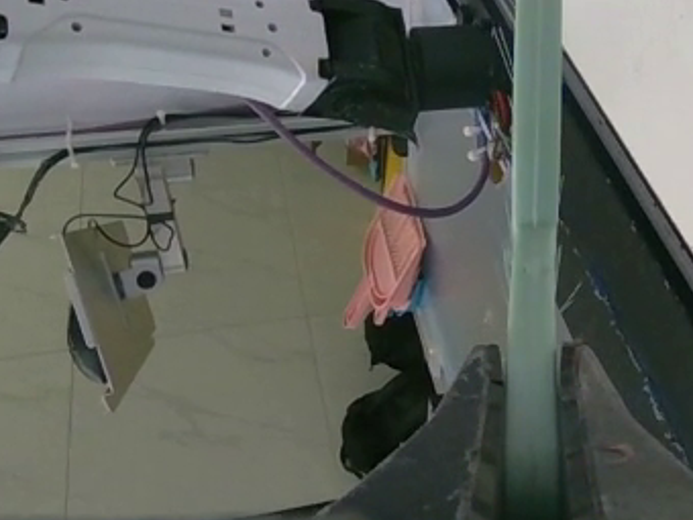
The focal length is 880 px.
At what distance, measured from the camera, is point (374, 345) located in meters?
3.114

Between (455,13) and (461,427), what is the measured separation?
64.9 cm

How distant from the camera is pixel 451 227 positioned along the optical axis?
2.907 ft

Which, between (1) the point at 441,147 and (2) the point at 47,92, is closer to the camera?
(1) the point at 441,147

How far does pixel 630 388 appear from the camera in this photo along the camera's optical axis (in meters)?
0.478

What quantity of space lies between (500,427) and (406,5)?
87.7cm

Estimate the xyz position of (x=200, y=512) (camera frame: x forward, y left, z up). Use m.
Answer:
(2.893, 0.431, -0.786)

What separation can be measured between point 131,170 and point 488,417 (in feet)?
3.308

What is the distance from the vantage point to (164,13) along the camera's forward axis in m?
0.567

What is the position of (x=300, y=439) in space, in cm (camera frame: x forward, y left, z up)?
(304.2, 13.6, -59.9)

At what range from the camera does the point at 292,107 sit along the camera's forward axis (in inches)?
24.57

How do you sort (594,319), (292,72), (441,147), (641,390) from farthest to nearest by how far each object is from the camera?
(441,147) > (292,72) > (594,319) > (641,390)

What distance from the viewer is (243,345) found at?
3.278 metres

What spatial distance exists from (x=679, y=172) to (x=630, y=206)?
70 millimetres

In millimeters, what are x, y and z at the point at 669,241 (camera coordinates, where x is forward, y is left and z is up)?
(420, -161, 9)

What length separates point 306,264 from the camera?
3510 millimetres

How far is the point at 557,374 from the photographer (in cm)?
12.3

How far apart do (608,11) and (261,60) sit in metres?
0.233

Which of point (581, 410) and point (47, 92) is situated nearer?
point (581, 410)

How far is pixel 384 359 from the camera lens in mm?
3069

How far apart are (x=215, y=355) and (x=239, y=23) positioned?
2.738 metres

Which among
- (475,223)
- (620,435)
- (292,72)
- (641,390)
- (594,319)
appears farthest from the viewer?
(475,223)

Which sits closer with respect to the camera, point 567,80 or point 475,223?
point 567,80
